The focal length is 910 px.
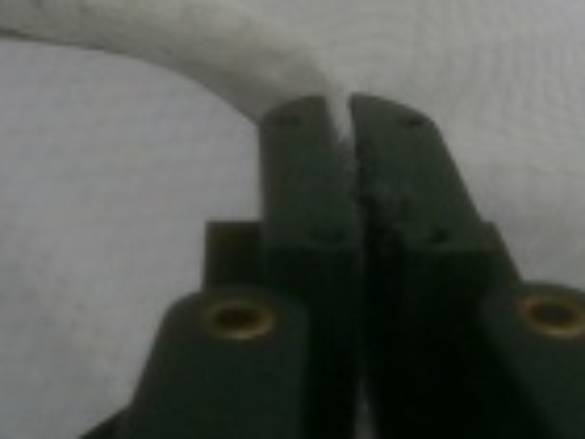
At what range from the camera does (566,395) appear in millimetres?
63

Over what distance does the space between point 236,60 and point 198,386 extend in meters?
0.084

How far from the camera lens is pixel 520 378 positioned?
65 millimetres

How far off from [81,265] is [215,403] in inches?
5.54

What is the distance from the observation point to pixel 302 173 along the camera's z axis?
0.091 m

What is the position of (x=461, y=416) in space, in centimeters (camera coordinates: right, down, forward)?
(1.4, 1.6, 7.9)

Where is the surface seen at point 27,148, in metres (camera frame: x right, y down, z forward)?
(-0.059, -0.016, 0.199)

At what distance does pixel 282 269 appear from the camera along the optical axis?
7.9 cm

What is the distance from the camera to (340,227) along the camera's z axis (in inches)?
3.21

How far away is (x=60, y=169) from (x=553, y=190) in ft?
0.389

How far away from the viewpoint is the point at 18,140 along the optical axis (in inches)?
7.83

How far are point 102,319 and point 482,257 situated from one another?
13.2 centimetres

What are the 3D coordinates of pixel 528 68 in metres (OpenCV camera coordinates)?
(0.064, -0.041, 0.248)

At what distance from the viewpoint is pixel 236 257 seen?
3.49 inches

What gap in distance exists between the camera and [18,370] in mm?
187

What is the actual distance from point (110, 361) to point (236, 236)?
0.111 metres

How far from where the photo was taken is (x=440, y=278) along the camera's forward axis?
77 mm

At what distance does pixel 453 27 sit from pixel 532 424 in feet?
0.645
